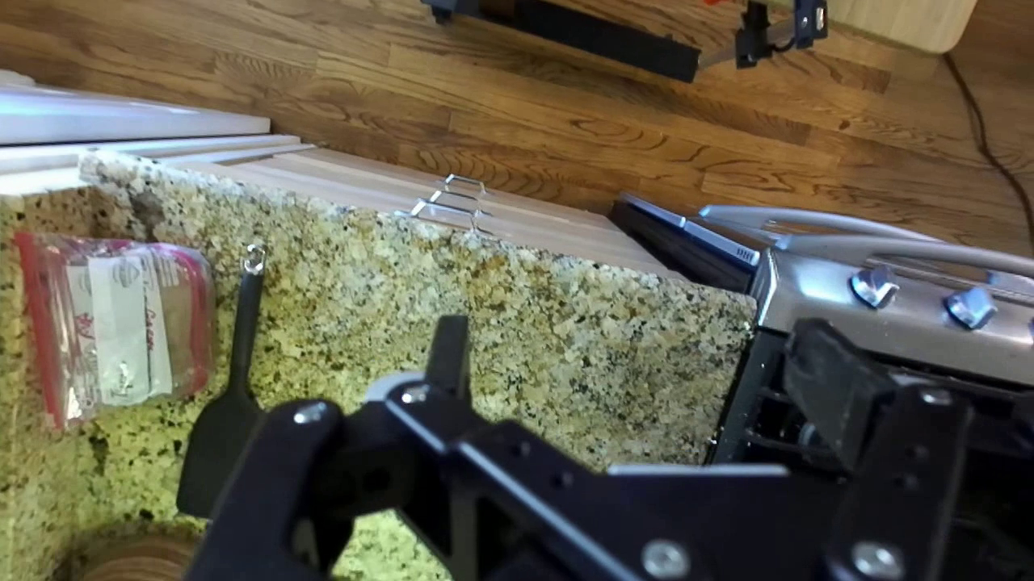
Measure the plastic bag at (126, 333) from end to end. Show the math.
Actual size ≈ 17.5 cm
Opposite edges: (110, 239), (138, 402)
Apparent size = √((138 - 110)² + (402 - 239)²) = 165 px
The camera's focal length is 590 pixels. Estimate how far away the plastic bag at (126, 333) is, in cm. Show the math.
Depth = focal length · actual size / apparent size = 590 · 17.5 / 165 = 62.6 cm
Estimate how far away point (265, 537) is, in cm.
8.0
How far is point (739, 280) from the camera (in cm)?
78.5
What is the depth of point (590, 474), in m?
0.088
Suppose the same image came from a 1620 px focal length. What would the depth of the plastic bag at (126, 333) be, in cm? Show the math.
Depth = focal length · actual size / apparent size = 1620 · 17.5 / 165 = 171.8 cm
